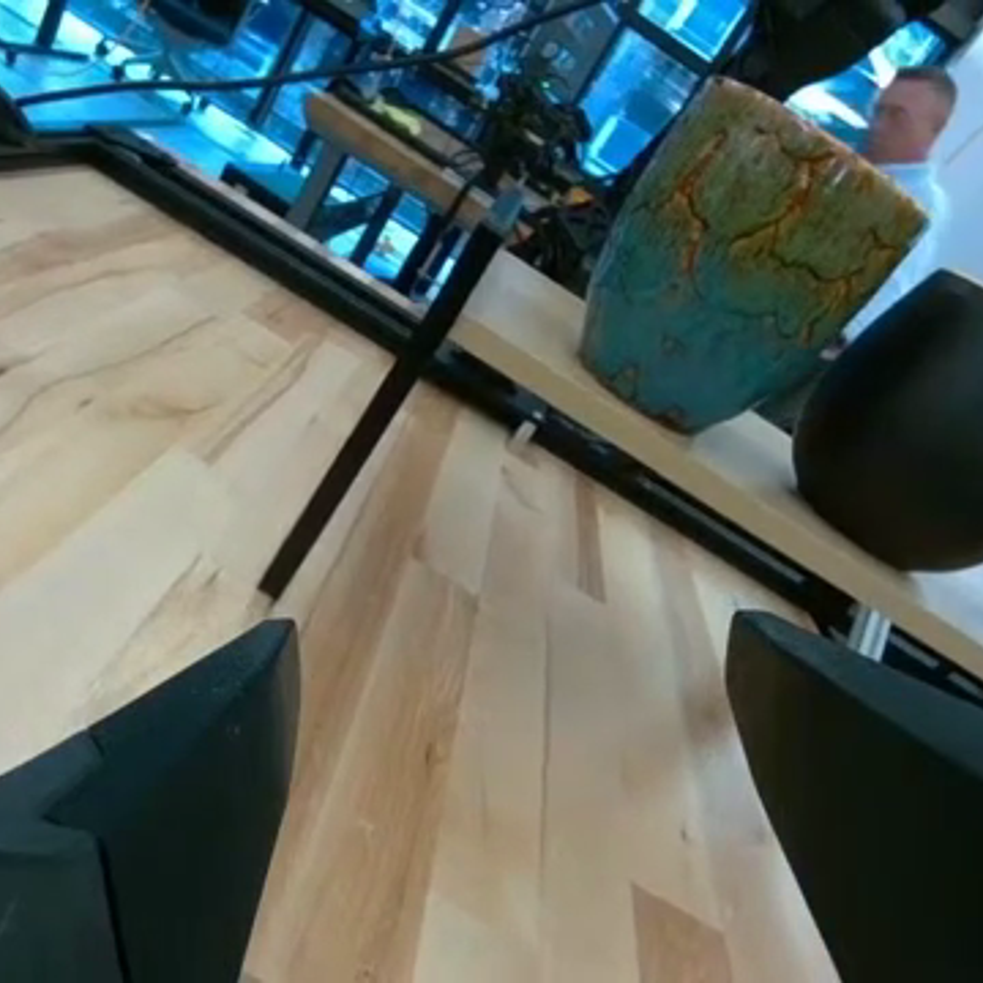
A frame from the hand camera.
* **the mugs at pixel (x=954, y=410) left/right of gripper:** right
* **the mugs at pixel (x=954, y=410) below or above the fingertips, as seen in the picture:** above
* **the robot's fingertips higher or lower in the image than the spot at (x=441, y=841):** higher
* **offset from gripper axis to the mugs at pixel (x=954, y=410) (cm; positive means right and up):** (19.4, -2.9)
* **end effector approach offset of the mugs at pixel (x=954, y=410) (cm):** 23.8
